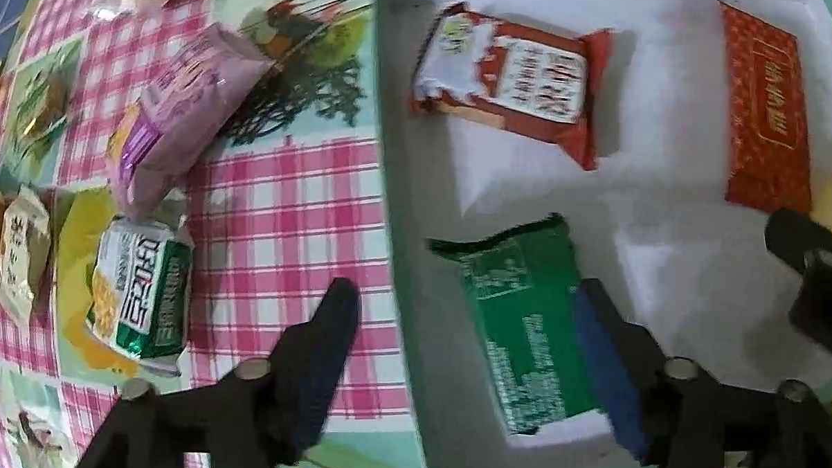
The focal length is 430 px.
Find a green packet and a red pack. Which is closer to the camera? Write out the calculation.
Green packet: pixel (520, 277), depth: about 14.3 cm
Red pack: pixel (505, 75), depth: about 16.5 cm
Comparison: 14.3 < 16.5
Answer: green packet
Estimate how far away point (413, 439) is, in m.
0.153
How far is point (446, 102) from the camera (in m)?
0.173
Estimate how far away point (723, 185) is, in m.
0.177
